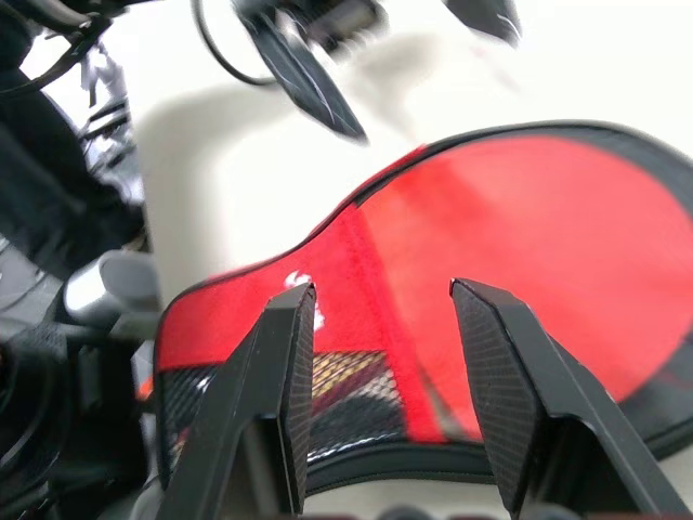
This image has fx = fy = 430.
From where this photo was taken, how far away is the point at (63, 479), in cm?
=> The camera is 31.0 cm from the point at (63, 479).
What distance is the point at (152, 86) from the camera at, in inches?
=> It's 14.6 in away.
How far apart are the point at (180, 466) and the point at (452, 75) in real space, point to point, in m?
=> Around 0.305 m, point to point.
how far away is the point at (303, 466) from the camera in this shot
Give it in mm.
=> Looks like 73 mm.
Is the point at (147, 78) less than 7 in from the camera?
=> No
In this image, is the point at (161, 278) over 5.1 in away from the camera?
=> Yes
